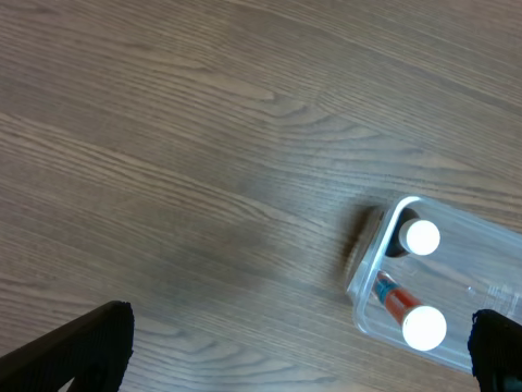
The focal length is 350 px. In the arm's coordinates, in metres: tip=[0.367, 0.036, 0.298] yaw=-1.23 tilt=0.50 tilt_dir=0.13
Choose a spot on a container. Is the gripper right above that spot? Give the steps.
Container: pixel (486, 268)
Where the gripper would land: (268, 234)
Gap right in the image ≈ 0.262 m
Gap up in the image ≈ -0.040 m
Image right, in the arm's axes = (cos(yaw), sin(yaw)) = (cos(-1.23), sin(-1.23)) = (0.334, -0.942)
Image up, in the arm's axes = (-sin(yaw), cos(yaw)) = (0.942, 0.334)
Move = gap right × image right + gap up × image up = 0.262 × (0.334, -0.942) + (-0.040) × (0.942, 0.334) = (0.050, -0.260) m
New position = tip + move = (0.367, 0.036) + (0.050, -0.260) = (0.417, -0.224) m
Distance to move = √(0.050² + (-0.260)²) = 0.265 m
Lined up (within 0.02 m)? 0.265 ≥ 0.02, so no
